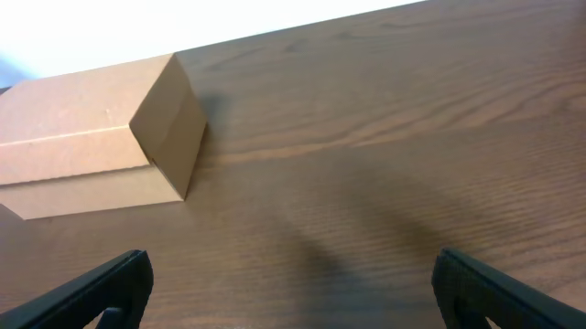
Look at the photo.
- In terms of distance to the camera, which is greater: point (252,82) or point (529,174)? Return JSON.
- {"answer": "point (252,82)"}
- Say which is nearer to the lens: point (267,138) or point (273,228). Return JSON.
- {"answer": "point (273,228)"}
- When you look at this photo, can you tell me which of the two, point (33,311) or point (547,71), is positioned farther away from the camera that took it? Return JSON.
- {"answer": "point (547,71)"}
